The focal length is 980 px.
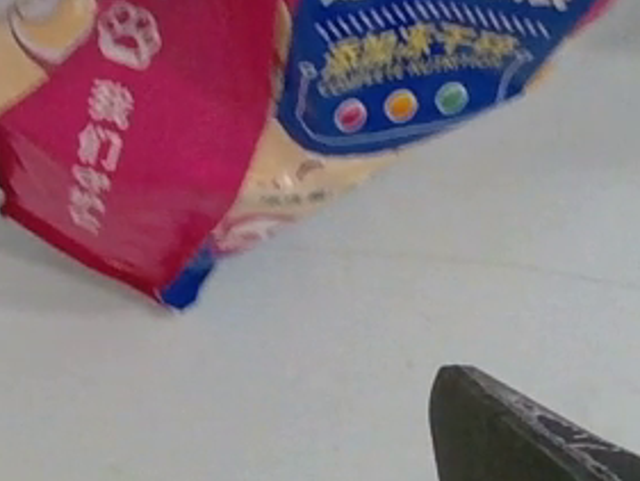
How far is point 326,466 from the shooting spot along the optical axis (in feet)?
1.47

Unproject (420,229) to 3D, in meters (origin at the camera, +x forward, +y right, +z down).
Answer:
(0.489, 0.046, -0.005)

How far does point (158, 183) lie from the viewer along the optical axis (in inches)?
15.26

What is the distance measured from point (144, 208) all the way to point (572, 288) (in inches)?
7.99

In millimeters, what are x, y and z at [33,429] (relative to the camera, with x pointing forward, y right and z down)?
(461, -140, 92)

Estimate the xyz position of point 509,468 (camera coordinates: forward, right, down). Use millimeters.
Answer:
(120, 22, 27)

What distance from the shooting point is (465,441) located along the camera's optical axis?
137mm

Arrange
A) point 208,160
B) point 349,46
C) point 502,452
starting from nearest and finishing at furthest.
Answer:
1. point 502,452
2. point 349,46
3. point 208,160

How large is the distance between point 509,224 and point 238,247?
0.426 ft

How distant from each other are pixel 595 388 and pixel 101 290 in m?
0.24

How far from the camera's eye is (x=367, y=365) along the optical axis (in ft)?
1.53

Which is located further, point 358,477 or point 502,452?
point 358,477

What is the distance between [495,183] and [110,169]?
0.20 meters

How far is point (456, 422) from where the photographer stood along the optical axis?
0.461 feet

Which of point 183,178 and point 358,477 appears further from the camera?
point 358,477

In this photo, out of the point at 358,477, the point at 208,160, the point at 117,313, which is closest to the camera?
the point at 208,160

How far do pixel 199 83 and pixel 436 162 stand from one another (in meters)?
0.19

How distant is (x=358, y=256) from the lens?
48.6 cm

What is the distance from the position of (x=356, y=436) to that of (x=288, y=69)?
7.50 inches

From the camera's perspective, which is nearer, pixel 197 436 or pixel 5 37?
pixel 5 37

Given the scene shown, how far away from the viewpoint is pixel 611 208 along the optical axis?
0.49m

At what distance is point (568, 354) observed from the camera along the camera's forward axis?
0.46 metres

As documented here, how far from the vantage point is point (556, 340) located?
0.47 m
